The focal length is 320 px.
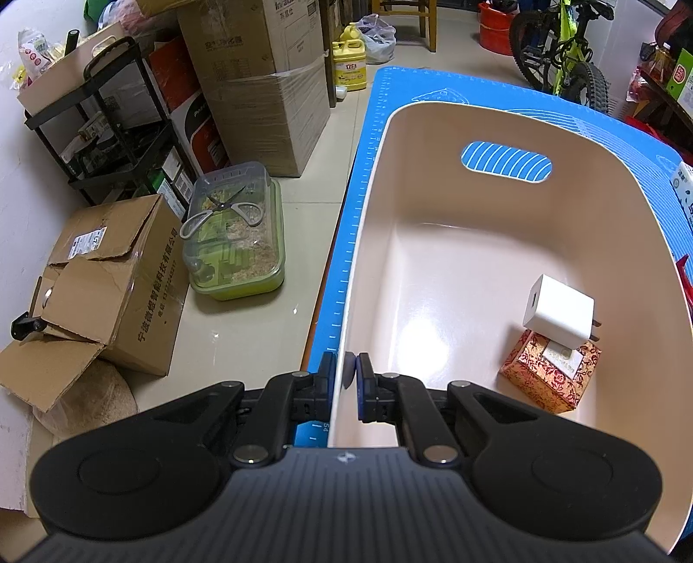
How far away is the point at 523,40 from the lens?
3.685ft

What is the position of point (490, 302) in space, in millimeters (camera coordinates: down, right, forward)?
(16, 116, 242)

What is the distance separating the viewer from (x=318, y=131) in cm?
103.3

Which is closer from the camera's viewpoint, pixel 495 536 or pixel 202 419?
pixel 495 536

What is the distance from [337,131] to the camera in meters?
1.075

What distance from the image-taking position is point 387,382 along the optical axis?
100 mm

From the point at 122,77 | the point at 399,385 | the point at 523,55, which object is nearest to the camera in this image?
the point at 399,385

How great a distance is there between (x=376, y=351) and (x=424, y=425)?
152 mm

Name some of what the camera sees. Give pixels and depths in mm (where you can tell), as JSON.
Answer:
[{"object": "beige bin", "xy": [371, 217]}, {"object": "red patterned box", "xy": [548, 374], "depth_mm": 174}, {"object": "white charger", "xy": [558, 313], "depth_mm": 172}]

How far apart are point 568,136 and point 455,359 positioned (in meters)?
0.194

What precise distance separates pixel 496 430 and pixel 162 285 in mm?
754

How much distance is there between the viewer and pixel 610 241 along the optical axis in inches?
7.36

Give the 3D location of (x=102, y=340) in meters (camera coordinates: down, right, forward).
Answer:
(0.107, -0.455, 0.473)

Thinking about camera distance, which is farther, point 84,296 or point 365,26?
point 365,26

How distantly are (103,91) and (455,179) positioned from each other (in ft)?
3.033

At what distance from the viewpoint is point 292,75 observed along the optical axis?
70.9cm

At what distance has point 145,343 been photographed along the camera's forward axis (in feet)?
1.947

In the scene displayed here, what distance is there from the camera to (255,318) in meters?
0.743
